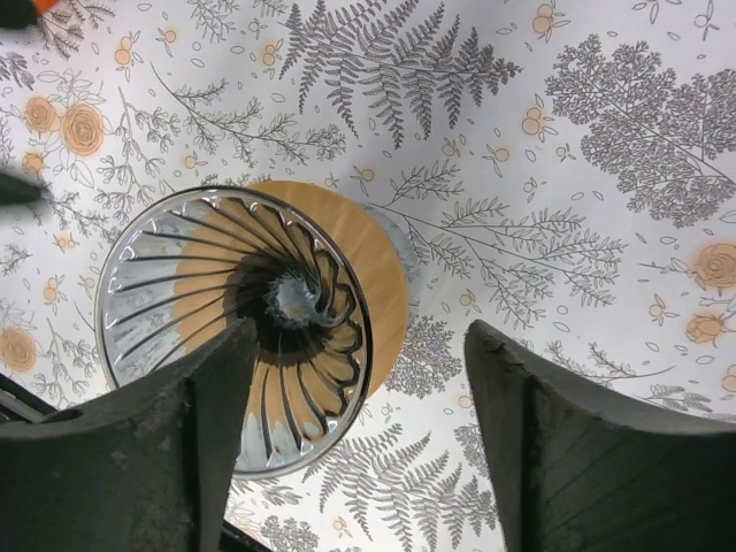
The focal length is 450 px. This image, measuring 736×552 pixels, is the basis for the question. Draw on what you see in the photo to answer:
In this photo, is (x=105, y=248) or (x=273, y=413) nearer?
(x=273, y=413)

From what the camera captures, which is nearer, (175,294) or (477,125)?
(175,294)

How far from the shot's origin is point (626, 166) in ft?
0.894

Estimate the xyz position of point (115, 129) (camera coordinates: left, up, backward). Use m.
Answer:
(0.192, 0.113, -0.342)

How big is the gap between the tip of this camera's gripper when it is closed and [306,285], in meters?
0.080

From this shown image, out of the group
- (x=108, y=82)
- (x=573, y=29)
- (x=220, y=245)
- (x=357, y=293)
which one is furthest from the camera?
(x=108, y=82)

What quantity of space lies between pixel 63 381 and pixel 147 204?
17.8 centimetres

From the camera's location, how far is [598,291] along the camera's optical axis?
28.6 cm

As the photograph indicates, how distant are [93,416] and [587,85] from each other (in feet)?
0.986

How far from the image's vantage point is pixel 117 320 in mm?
176

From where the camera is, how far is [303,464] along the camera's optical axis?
0.162 m

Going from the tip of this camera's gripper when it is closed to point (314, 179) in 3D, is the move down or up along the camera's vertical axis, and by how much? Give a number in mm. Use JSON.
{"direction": "up", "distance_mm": 86}

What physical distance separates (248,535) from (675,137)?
1.376ft

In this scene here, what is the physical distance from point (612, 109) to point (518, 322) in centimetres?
14.3

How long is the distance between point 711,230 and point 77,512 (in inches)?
12.89

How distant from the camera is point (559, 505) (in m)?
0.081

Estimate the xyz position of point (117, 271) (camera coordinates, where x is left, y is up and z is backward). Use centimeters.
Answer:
(9.4, 0.2, -17.0)

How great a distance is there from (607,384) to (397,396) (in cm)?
14.0

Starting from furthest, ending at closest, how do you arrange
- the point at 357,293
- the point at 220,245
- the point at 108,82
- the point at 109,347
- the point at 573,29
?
the point at 108,82
the point at 573,29
the point at 220,245
the point at 109,347
the point at 357,293

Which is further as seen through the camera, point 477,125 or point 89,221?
point 89,221

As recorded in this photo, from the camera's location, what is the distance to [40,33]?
13.53 inches

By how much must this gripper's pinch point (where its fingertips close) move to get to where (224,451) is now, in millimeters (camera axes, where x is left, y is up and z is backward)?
(34, -27, 33)

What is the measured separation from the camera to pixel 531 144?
28.2 centimetres

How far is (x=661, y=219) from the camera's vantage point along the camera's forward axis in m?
0.272

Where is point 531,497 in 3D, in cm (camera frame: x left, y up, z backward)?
(-3.5, -4.6, -9.4)

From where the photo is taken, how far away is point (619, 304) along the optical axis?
0.932 ft

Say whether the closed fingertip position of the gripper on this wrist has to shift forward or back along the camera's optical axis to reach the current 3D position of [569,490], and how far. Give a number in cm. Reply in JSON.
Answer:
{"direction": "back", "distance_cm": 7.3}
